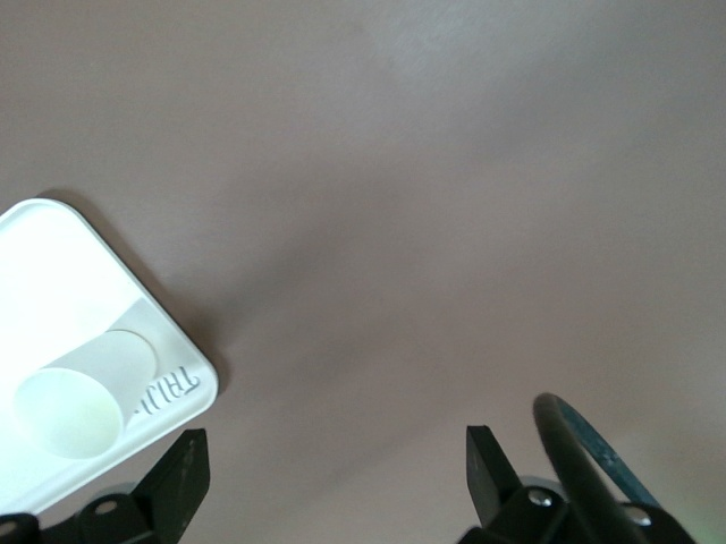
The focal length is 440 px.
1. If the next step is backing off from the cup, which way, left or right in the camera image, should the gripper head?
right
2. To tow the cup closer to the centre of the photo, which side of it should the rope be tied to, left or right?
right
